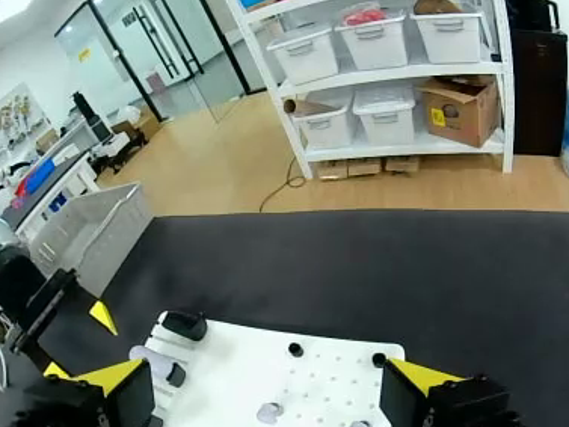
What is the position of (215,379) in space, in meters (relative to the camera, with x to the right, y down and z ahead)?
(-0.070, 0.165, 0.284)

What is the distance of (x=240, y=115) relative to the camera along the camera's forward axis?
3.166 m

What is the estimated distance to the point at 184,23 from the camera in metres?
3.178

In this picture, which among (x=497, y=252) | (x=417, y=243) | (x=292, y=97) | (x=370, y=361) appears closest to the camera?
(x=370, y=361)

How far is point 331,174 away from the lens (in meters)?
1.791

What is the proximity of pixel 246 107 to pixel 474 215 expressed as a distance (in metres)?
3.214

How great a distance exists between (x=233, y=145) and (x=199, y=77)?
5.469ft

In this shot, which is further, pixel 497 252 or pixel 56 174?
pixel 56 174

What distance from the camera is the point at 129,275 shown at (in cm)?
48.7

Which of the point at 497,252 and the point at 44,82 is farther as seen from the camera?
the point at 44,82

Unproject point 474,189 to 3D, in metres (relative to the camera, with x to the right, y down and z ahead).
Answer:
(0.922, -0.142, 1.359)

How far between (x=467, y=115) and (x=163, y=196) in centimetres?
216.9

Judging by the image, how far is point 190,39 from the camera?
334.3cm

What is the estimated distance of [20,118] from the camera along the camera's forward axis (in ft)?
10.152

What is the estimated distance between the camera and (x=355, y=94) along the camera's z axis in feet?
5.285

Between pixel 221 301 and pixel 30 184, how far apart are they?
6.719 ft

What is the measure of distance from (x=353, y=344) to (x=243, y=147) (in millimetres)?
2400

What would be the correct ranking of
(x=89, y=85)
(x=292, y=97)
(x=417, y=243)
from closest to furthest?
(x=417, y=243) < (x=292, y=97) < (x=89, y=85)

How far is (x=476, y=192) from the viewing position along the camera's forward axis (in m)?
1.342

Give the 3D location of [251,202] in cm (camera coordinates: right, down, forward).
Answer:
(-19.8, -6.4, 190.9)

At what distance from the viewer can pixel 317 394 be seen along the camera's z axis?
24.1 centimetres

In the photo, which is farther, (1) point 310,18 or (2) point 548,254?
(1) point 310,18

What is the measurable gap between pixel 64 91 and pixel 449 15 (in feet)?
16.082
